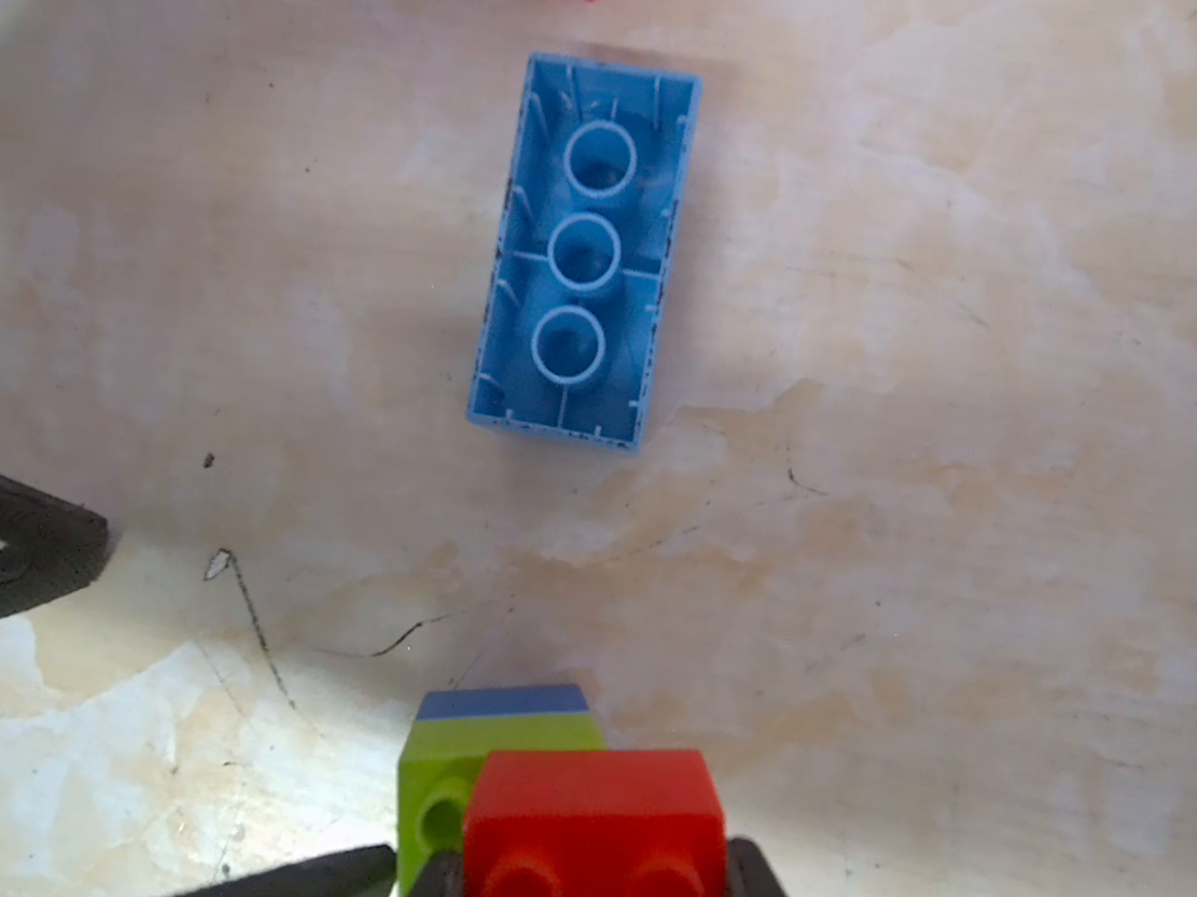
> Length of the straight line joining the green brick at [446, 751] and the long blue plastic brick at [597, 176] (millimeters)?
Around 100 mm, point to point.
> Please tell me the depth of the long blue plastic brick at [597, 176] as seen from the camera. In millimeters, please.
Close to 137 mm.
> gripper aperture needed for the long blue plastic brick at [597, 176] (millimeters)?
My estimate is 31 mm.
